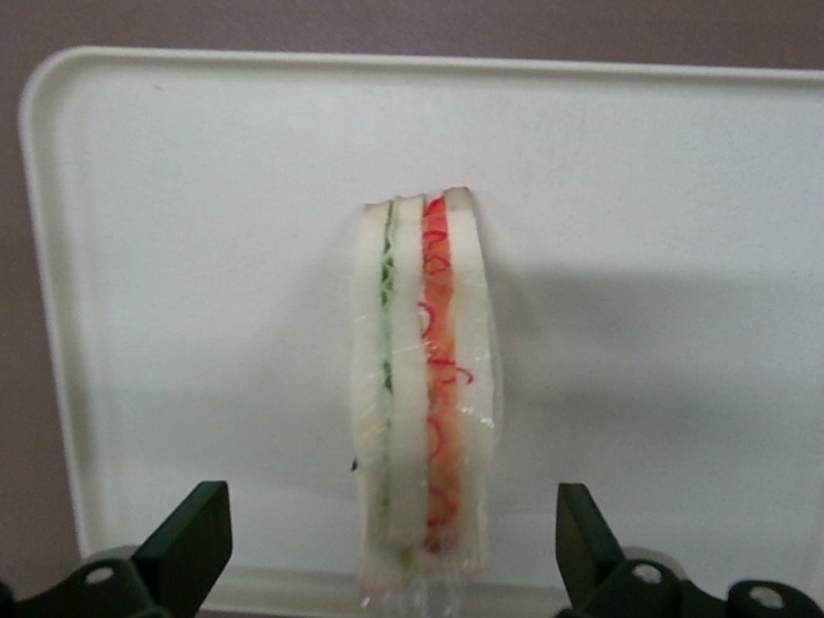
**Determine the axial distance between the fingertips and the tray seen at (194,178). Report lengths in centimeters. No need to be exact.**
10

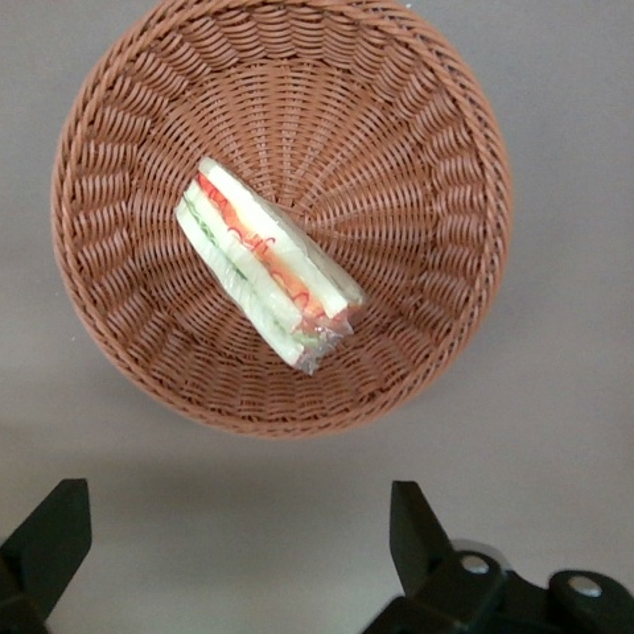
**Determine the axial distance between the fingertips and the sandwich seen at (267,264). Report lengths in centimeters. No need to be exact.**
14

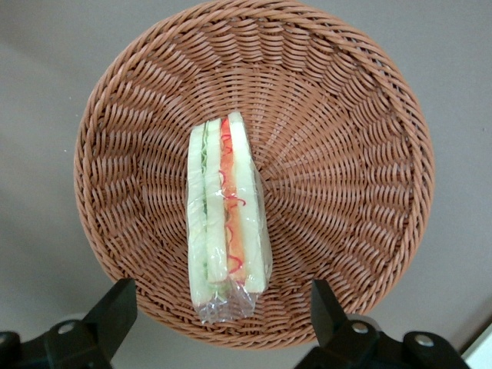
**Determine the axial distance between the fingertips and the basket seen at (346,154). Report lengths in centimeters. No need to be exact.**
12

